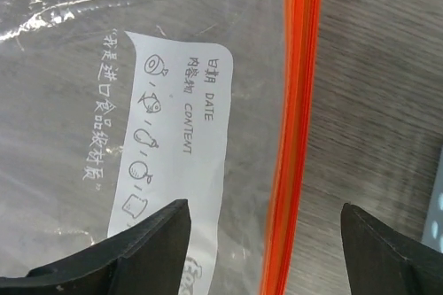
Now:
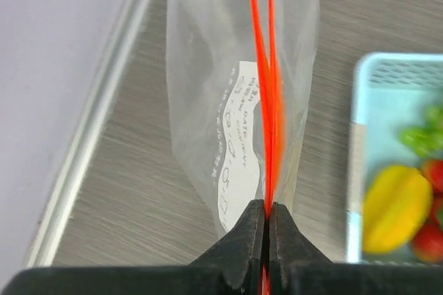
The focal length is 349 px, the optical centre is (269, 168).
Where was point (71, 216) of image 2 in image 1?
out of view
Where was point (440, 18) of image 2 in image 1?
out of view
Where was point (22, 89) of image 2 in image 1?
out of view
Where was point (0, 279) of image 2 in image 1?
out of view
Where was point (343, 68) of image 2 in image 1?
[416, 87]
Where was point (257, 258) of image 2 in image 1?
on the gripper
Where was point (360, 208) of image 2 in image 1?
out of view
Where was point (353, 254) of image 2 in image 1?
out of view
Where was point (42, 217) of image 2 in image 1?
out of view
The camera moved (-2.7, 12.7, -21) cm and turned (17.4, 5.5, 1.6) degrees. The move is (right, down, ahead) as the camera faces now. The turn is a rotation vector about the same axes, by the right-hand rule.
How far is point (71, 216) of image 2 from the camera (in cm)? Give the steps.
In image 1: out of view, so can't triangulate
Depth ≈ 41.0 cm
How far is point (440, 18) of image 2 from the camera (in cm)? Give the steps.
In image 1: out of view, so can't triangulate
Depth ≈ 39.3 cm
